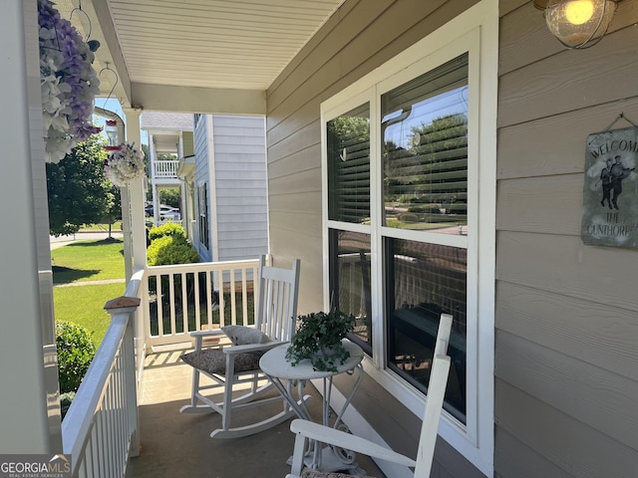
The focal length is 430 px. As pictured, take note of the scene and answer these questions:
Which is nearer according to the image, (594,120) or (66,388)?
(594,120)

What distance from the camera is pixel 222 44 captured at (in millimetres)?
3326

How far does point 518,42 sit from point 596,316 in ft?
2.71

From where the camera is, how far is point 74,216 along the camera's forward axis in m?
10.6

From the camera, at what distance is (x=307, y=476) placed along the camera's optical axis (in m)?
1.46

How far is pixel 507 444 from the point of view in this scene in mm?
1427

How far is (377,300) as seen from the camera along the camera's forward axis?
232cm

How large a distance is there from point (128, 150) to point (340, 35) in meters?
1.67

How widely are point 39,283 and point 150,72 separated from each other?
3805 mm

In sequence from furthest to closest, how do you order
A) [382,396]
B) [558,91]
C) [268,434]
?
[268,434], [382,396], [558,91]

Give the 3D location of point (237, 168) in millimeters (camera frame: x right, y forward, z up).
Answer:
(-1300, 6961, 1125)

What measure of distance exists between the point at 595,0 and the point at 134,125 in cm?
399

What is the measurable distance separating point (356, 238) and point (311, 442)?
1184 millimetres

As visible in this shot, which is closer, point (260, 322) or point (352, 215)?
point (352, 215)

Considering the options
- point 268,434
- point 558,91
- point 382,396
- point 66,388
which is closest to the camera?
point 558,91

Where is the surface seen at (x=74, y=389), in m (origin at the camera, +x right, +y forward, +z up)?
(-1.88, 3.34, -1.16)

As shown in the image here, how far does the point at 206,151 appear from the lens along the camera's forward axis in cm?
728

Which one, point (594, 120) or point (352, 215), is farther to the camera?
point (352, 215)

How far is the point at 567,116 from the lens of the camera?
1167 millimetres

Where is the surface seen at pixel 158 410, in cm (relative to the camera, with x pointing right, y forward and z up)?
(-118, 318, -126)

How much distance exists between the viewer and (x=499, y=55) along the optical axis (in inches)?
54.8

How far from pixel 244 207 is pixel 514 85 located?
592 cm

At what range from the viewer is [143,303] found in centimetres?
410
